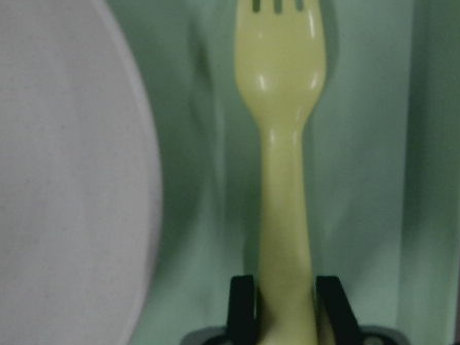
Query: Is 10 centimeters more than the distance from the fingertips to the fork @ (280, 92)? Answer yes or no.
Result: Yes.
